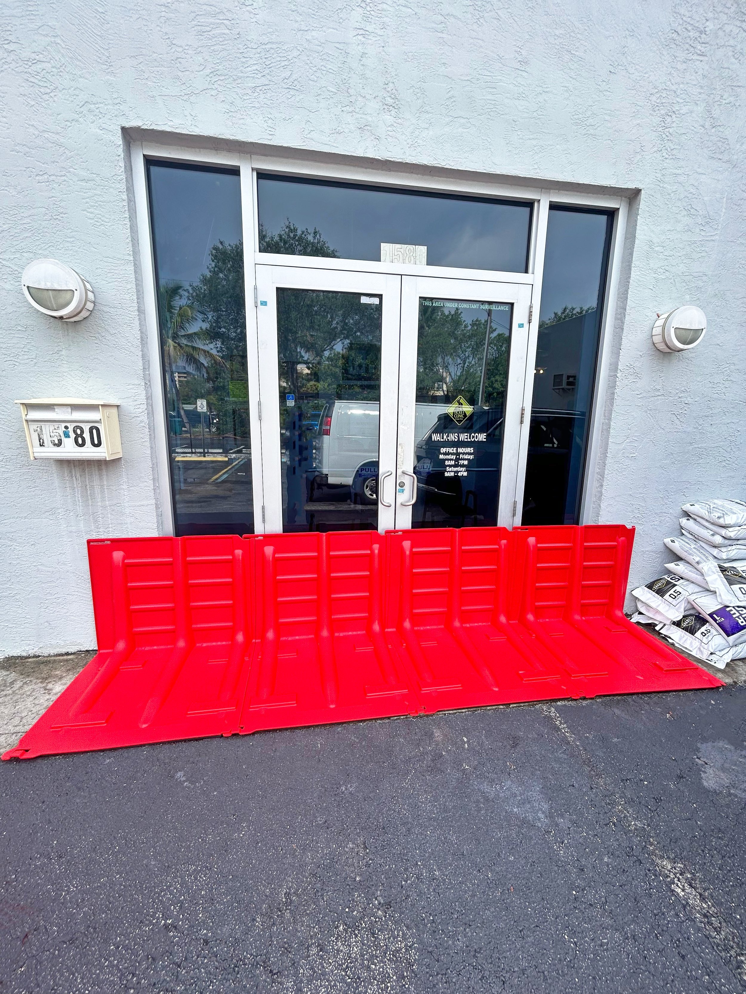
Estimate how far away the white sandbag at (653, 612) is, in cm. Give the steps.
Opposite edges: (636, 604), (670, 622)
Physical size ≈ 32.7 cm
Size in pixels = √((670 - 636)² + (622 - 604)²) = 38 px
Focal length ≈ 420 px
Depth = focal length · physical size / size in pixels = 420 · 32.7 / 38 = 361.4 cm
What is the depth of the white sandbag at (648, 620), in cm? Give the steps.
Opposite edges: (631, 616), (665, 623)
Physical size ≈ 30.0 cm
Size in pixels = √((665 - 631)² + (623 - 616)²) = 35 px
Depth = focal length · physical size / size in pixels = 420 · 30.0 / 35 = 360.0 cm
